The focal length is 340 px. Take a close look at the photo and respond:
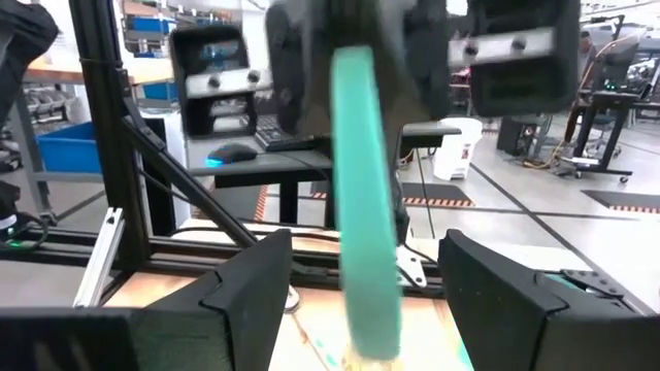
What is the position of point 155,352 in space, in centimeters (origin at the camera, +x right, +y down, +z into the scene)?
(-2.1, 1.9, 3.8)

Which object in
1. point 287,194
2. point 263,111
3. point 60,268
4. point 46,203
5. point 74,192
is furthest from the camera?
point 74,192

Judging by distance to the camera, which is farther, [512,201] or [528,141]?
[528,141]

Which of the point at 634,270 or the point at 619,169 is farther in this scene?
the point at 619,169

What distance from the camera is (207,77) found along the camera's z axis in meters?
0.170

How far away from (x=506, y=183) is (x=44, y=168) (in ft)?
13.003

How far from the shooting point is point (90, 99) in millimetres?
410

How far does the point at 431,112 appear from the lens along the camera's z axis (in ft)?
0.455

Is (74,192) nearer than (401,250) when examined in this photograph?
No

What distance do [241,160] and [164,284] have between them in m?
0.420

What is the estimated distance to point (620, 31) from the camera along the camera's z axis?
397.4cm

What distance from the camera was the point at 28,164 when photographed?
1962mm

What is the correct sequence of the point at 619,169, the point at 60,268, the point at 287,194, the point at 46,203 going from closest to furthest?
the point at 60,268, the point at 287,194, the point at 46,203, the point at 619,169

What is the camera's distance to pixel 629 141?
511.6 cm

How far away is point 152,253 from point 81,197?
262.8cm

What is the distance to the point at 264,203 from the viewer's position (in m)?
2.463

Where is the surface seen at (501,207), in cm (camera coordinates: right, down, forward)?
(150.6, 19.1, 300.4)

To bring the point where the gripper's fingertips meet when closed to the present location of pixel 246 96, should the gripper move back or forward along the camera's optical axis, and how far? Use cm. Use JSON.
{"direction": "forward", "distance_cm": 6.4}

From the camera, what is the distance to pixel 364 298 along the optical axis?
97mm

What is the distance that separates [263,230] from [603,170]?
4499mm

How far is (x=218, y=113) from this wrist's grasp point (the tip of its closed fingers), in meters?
0.117

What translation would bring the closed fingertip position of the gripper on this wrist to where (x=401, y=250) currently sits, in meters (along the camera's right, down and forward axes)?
(0.102, 0.089, 0.451)

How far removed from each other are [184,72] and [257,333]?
144 millimetres

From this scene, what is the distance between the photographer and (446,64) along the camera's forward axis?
137mm

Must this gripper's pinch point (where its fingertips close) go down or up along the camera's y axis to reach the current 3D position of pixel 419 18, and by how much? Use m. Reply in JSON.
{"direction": "up", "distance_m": 0.086}

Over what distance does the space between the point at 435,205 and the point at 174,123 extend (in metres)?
2.290

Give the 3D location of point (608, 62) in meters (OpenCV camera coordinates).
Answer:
(3.108, -1.408, 3.754)
